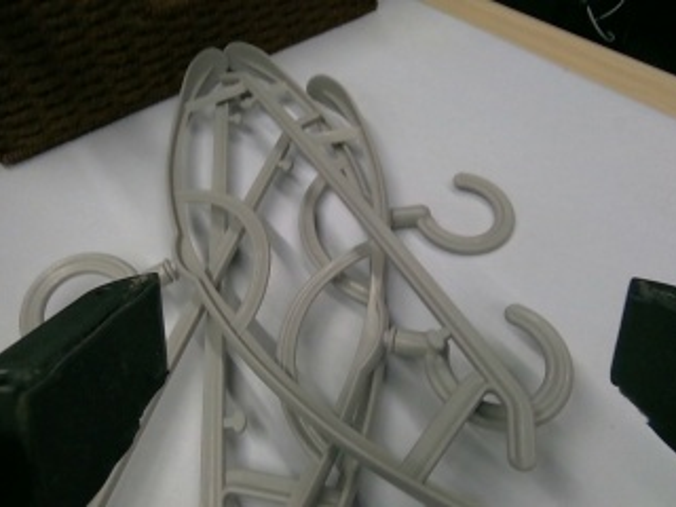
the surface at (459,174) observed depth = 313mm.
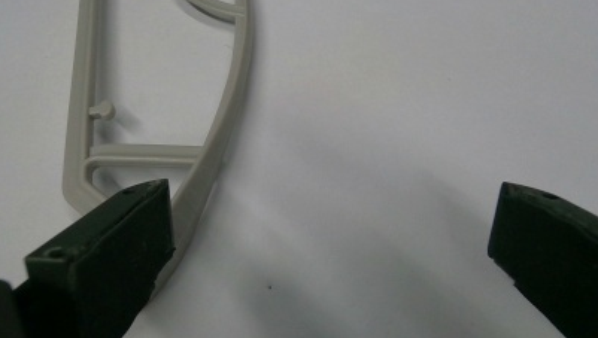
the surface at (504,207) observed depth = 80mm.
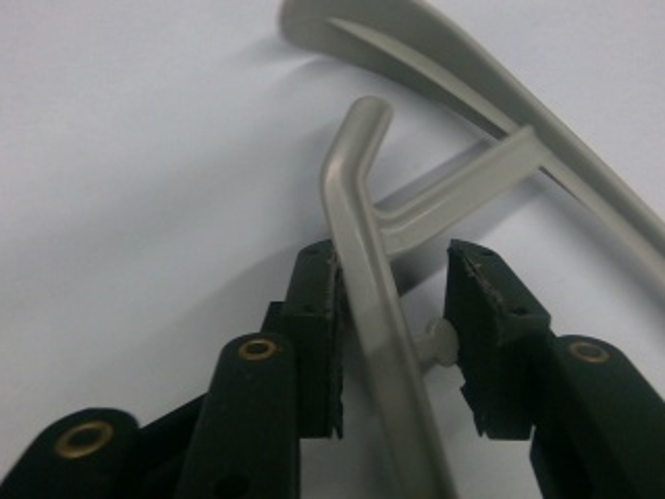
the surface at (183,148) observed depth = 134mm.
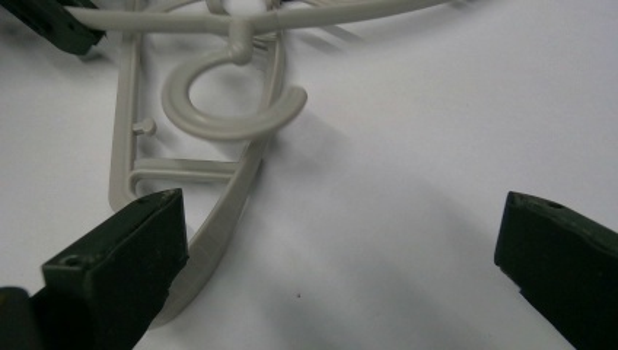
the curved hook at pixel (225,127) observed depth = 153mm.
